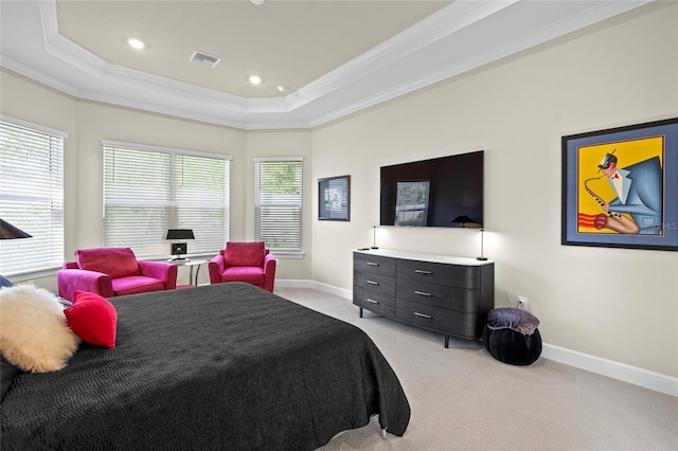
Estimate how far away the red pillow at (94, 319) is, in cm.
162.2
